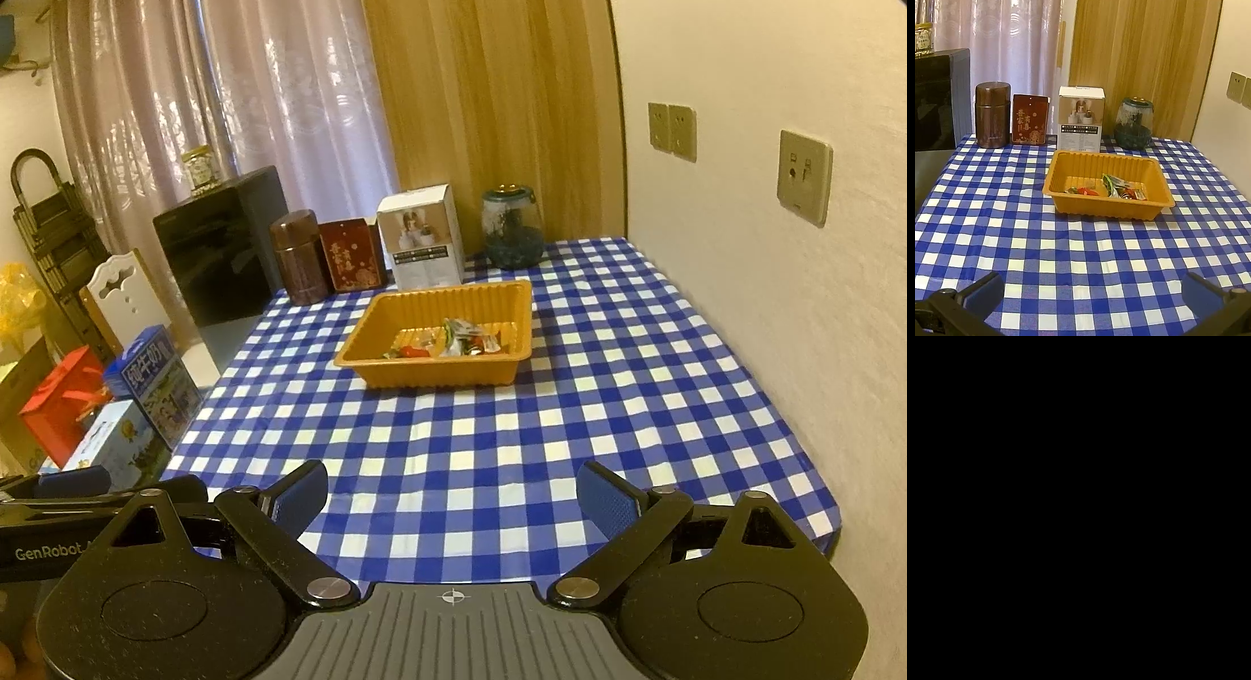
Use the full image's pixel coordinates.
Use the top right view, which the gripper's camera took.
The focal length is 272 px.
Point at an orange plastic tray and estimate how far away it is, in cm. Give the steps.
Pixel: (1080, 205)
Endpoints: (1045, 180), (1170, 191)
Size in pixels = √((1170 − 1045)² + (191 − 180)²) = 125 px
Physical size ≈ 27.3 cm
Depth = focal length × physical size ÷ size in pixels = 272 × 27.3 ÷ 125 = 59.4 cm
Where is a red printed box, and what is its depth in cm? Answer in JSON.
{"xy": [1030, 124], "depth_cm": 79.2}
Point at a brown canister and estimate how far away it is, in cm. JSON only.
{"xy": [992, 114], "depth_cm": 73.3}
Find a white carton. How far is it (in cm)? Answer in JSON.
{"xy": [1080, 117], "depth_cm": 76.7}
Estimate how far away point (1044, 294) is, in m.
0.413
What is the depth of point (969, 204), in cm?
56.5
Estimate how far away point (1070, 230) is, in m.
0.547
